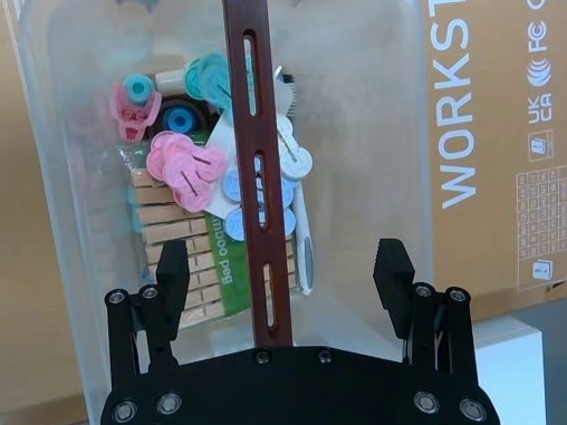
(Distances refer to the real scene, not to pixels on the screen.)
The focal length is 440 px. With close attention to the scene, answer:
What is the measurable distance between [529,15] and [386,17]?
266 millimetres

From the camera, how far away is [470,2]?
1.325 ft

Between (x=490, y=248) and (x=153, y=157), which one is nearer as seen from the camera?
(x=153, y=157)

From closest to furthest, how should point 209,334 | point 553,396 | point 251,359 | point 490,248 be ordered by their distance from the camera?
point 251,359 → point 209,334 → point 490,248 → point 553,396

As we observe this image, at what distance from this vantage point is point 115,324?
5.61 inches

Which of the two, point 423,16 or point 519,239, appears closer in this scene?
point 423,16

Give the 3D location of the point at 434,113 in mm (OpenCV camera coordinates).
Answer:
(139, -92, 412)

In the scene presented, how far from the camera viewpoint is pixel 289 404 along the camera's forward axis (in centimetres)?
10.9

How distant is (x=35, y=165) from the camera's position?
1.085 feet

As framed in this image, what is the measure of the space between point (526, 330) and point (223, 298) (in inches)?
12.16

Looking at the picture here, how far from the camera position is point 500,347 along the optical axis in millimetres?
440

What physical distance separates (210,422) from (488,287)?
426mm

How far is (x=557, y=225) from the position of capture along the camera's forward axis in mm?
470

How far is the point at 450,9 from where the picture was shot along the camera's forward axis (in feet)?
1.310

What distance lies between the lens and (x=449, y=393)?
11.4 centimetres

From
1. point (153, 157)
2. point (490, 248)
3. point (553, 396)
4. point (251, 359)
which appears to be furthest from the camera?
point (553, 396)

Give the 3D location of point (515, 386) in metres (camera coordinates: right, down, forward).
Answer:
(0.229, 0.173, 0.450)

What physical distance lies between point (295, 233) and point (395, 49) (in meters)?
0.183

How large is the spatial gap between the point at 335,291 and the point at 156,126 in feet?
0.704

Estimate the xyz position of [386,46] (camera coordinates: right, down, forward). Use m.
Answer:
(0.058, -0.094, 0.251)

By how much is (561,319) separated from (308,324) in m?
1.050

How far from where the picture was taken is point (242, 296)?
0.363 m
